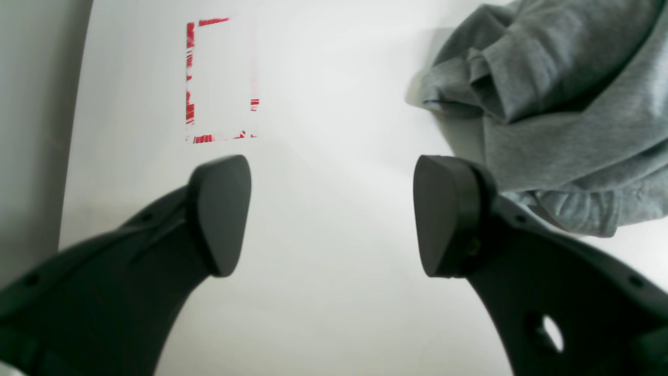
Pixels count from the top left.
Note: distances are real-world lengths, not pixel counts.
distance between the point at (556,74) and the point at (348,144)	16.4 centimeters
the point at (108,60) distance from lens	34.5 centimeters
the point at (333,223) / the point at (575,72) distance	20.3 centimeters
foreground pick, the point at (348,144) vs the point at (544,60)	The point at (544,60)
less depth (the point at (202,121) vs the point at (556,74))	The point at (556,74)
